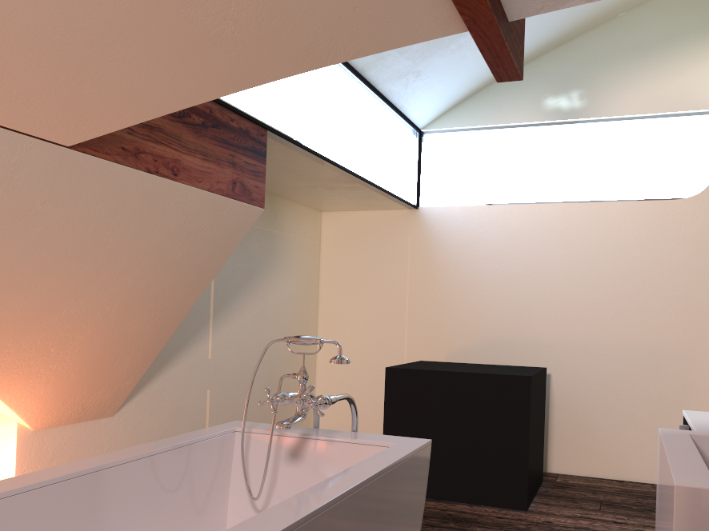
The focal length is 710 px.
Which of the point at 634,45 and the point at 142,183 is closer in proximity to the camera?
the point at 142,183

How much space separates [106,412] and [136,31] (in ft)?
6.94

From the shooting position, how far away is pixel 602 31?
516 centimetres

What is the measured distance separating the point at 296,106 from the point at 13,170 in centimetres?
184

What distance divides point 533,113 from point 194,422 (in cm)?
323

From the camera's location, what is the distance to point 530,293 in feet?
16.8

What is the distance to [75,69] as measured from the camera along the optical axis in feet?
5.92

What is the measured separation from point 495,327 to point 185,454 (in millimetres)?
3297

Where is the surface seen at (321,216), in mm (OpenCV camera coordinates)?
(-269, -395, 5761)

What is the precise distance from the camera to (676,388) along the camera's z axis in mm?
4734

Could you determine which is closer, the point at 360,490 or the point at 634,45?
the point at 360,490

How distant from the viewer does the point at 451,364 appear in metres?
4.77

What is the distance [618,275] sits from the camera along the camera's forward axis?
492 centimetres

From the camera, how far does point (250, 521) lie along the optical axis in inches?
57.5

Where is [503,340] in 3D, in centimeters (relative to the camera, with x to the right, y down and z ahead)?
(109, 55, 516)

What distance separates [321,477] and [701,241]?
3453 mm

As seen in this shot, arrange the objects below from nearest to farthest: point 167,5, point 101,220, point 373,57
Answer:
point 167,5 < point 101,220 < point 373,57

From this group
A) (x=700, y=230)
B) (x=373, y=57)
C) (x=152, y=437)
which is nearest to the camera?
(x=152, y=437)

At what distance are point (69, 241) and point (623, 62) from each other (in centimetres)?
415

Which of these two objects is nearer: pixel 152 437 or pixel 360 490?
pixel 360 490

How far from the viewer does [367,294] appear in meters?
5.56

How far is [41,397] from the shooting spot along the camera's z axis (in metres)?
2.83

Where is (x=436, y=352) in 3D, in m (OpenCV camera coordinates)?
(0.62, 0.66, 5.33)
